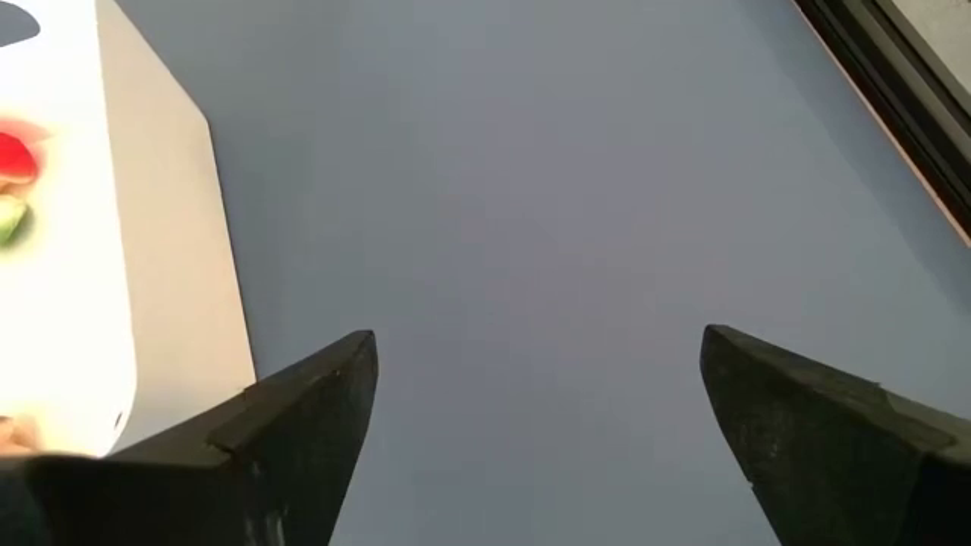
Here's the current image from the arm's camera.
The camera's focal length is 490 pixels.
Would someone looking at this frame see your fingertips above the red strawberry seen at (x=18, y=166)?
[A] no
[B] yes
A
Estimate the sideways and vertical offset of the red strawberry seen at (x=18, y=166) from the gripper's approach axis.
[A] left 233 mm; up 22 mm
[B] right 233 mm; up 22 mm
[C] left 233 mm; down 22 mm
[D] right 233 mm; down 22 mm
A
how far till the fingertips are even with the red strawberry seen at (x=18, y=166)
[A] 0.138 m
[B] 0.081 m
A
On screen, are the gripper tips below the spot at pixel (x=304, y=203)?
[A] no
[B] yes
B
